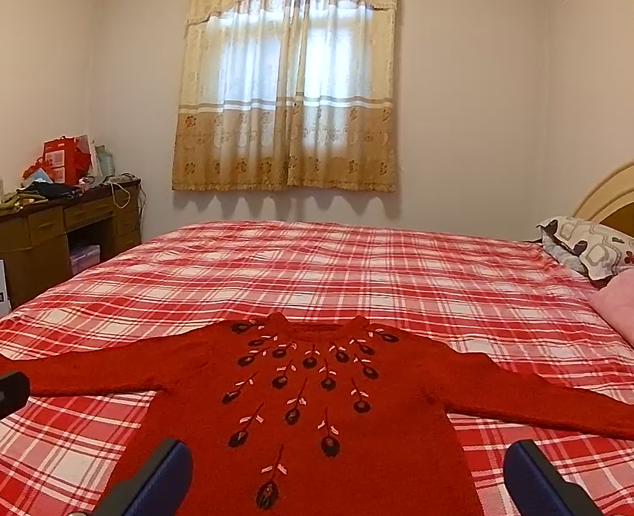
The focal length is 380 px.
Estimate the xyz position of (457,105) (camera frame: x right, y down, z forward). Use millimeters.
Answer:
(863, -1017, 2160)

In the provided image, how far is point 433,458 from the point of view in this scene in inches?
12.60

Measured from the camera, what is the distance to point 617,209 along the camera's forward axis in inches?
48.45

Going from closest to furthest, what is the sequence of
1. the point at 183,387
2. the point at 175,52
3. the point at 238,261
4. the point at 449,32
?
the point at 183,387 < the point at 238,261 < the point at 449,32 < the point at 175,52

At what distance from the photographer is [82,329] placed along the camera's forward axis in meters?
0.62

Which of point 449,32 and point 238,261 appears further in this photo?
point 449,32

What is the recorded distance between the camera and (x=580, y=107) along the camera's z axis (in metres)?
1.57

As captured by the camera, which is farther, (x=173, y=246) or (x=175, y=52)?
(x=175, y=52)

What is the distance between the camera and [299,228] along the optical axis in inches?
59.08

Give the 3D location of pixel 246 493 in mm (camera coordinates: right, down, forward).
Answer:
(-68, 206, 284)

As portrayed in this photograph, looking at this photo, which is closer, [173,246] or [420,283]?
[420,283]

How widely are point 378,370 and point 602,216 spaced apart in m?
1.53

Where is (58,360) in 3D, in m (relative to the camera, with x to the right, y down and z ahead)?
(-0.433, 0.143, 0.497)

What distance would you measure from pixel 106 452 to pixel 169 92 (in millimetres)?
2681

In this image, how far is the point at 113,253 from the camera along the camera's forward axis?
2351 millimetres

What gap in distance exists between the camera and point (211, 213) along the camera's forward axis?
2616 mm

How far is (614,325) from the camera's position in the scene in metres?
0.63

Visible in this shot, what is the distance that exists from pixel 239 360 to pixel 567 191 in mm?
2034

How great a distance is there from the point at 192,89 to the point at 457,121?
1.77 m

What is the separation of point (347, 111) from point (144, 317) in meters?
1.97

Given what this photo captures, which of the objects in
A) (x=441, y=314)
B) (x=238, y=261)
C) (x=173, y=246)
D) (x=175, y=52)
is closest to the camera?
(x=441, y=314)

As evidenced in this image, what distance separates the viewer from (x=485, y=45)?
2.02 meters

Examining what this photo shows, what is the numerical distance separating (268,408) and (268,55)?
2399 mm
